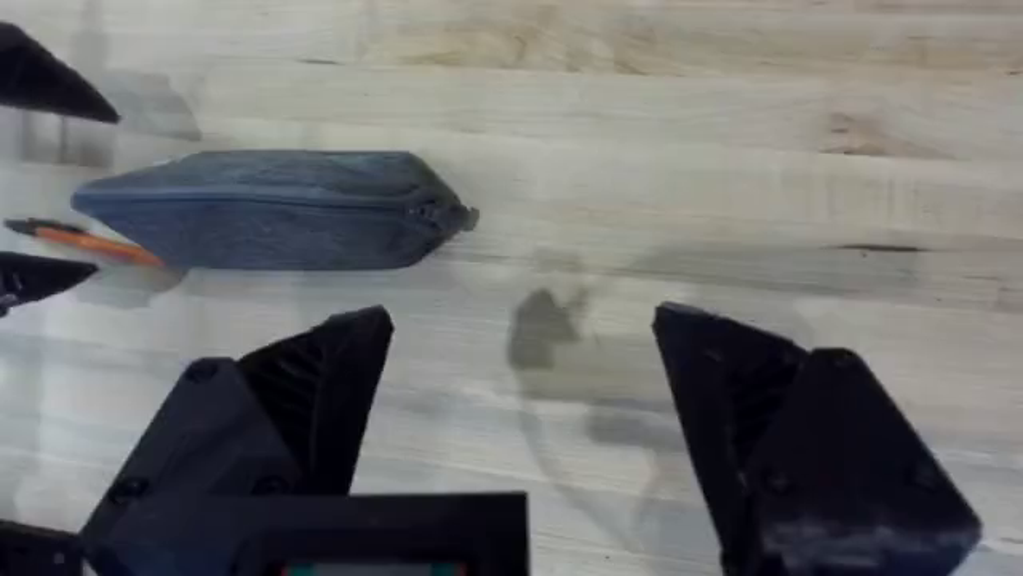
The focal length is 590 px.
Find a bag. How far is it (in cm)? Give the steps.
Pixel: (267, 208)
Edge pixels: (79, 210), (472, 210)
Size in pixels = 472 - 79 = 393 px
Physical size ≈ 24.6 cm
Distance from the camera = focal length * physical size / size in pixels = 590 * 24.6 / 393 = 36.9 cm
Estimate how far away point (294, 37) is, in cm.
43.4
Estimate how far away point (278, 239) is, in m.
0.368
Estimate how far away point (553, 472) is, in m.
0.400
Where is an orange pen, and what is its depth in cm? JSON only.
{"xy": [58, 232], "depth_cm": 45.5}
